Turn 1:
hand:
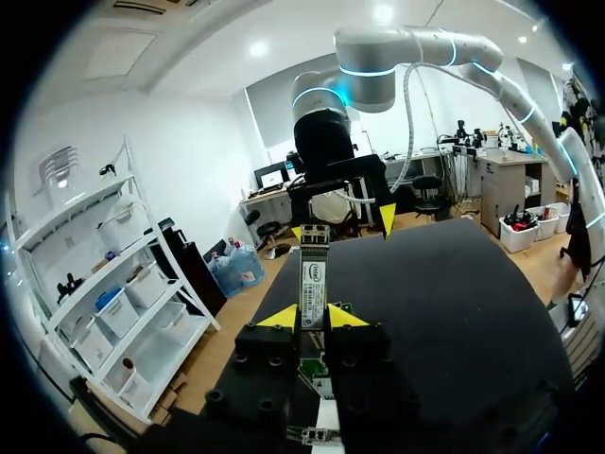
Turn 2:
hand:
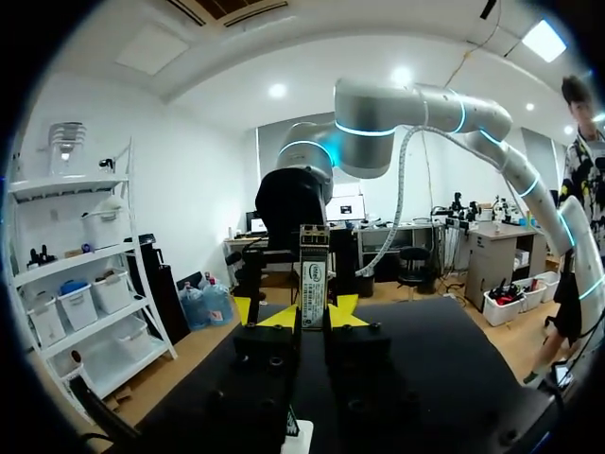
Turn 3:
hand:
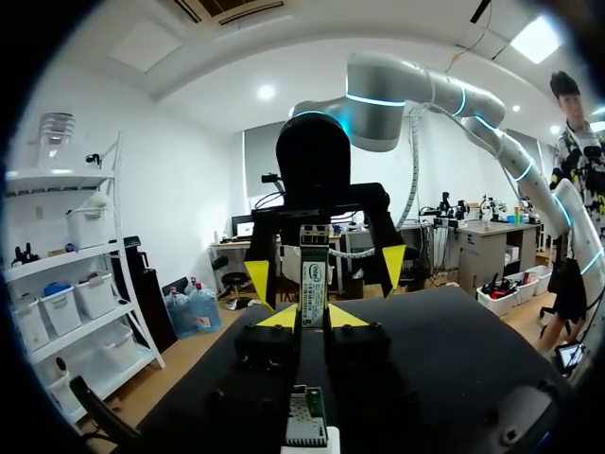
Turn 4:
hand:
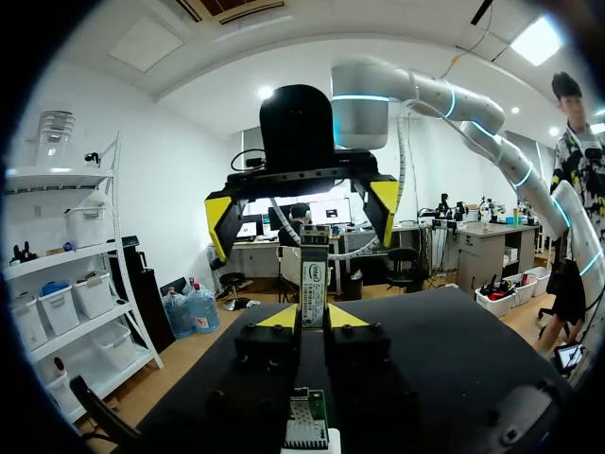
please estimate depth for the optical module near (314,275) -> Approximately 0.10 m
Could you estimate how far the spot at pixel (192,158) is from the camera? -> Approximately 2.22 m
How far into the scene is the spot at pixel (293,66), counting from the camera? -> Approximately 1.50 m
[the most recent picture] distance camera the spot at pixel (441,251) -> Approximately 2.36 m
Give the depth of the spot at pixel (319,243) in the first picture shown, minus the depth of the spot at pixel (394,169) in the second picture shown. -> -2.52 m
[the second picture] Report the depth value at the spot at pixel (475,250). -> Approximately 1.43 m
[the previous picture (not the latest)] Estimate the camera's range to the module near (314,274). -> Approximately 0.10 m
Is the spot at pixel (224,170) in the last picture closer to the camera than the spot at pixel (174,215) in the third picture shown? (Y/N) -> N
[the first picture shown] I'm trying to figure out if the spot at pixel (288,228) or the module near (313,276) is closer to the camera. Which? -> The module near (313,276)
